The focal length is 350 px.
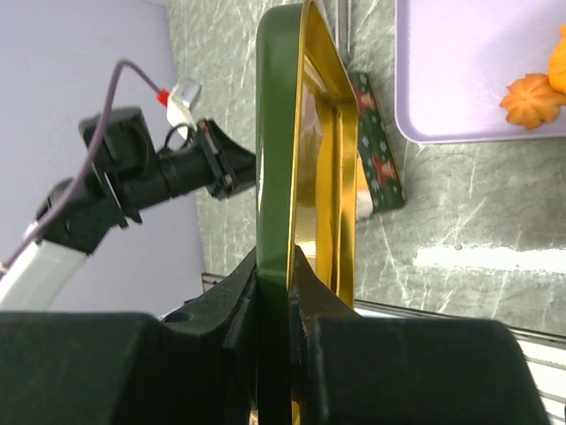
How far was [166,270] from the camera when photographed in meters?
0.853

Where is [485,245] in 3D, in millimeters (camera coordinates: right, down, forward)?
(183, 33, 321)

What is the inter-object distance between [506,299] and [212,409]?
12.96 inches

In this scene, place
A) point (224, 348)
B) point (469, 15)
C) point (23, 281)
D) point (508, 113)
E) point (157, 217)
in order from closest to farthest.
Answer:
point (224, 348)
point (508, 113)
point (469, 15)
point (23, 281)
point (157, 217)

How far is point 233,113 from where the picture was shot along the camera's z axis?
67.1cm

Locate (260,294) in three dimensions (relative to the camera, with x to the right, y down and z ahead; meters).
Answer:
(-0.009, 0.024, 0.102)

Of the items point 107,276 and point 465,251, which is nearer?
point 465,251

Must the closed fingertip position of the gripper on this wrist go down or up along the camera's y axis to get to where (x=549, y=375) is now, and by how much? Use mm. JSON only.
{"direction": "down", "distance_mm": 122}

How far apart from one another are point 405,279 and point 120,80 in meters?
0.794

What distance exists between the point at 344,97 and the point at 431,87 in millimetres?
178

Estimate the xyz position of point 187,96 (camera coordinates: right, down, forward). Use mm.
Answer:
(-133, -148, 447)

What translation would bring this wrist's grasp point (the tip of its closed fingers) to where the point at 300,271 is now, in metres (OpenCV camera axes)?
(0.009, 0.001, -0.038)

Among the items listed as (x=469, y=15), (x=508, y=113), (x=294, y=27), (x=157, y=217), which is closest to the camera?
(x=294, y=27)

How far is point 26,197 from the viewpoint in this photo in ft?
2.315

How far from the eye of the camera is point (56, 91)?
0.750 metres

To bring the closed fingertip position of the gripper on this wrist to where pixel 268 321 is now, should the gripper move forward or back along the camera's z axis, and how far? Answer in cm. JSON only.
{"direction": "back", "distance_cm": 4.9}

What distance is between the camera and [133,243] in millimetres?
815

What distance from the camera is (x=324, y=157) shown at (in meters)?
0.201

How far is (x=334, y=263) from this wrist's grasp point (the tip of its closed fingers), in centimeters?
8.4

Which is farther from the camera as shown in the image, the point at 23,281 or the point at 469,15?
the point at 23,281

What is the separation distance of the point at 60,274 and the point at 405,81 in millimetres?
436

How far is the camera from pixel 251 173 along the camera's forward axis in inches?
18.51

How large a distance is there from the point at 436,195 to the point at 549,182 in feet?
0.324

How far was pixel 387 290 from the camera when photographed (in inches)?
16.66

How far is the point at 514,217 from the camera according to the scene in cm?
29.9

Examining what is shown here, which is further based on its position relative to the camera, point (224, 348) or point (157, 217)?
point (157, 217)

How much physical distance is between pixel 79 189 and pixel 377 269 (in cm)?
35.6
